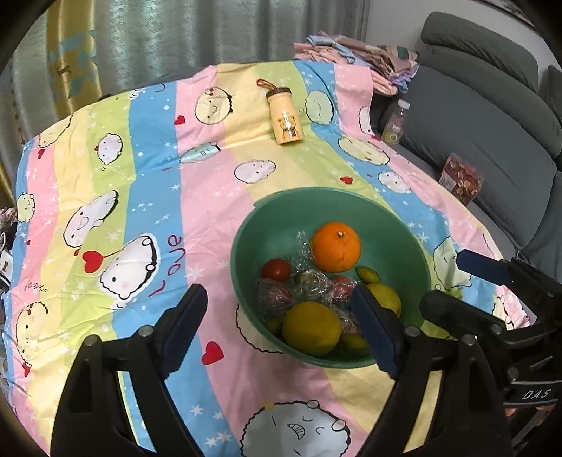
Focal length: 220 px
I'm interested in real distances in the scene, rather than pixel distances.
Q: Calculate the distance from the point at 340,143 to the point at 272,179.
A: Approximately 276 mm
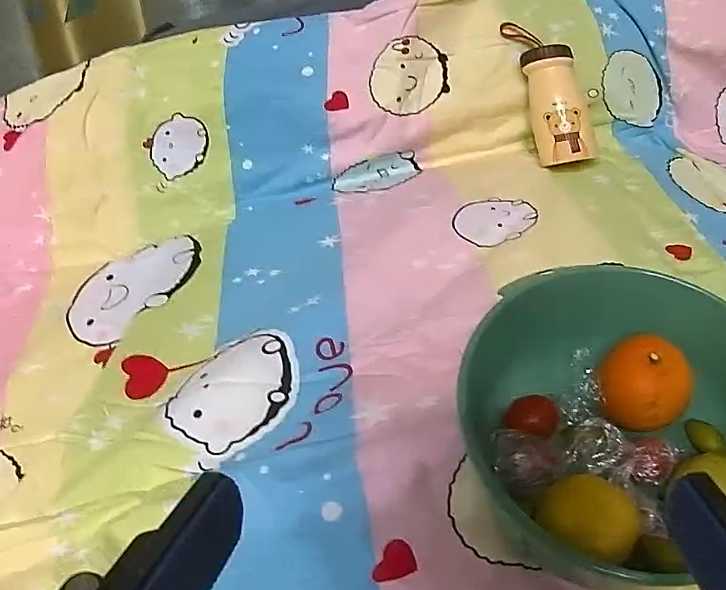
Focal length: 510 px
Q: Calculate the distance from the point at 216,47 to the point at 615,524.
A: Approximately 616 mm
